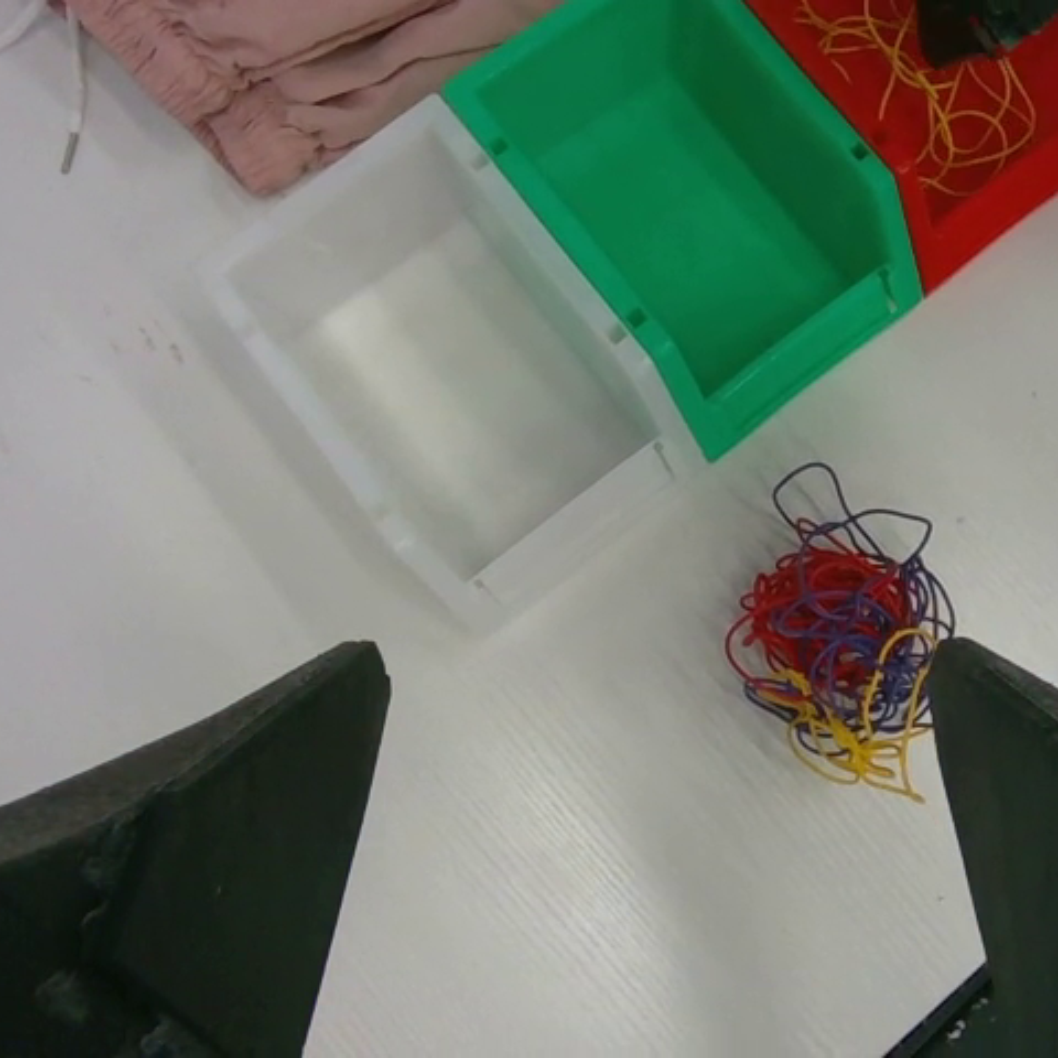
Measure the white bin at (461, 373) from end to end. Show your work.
Real size ≈ 18.4 cm
Edge pixels: (306, 185), (597, 548)
Apparent size = √((597 - 306)² + (548 - 185)²) = 465 px
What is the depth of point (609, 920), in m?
0.411
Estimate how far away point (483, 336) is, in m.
0.442
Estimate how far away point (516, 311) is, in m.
0.444
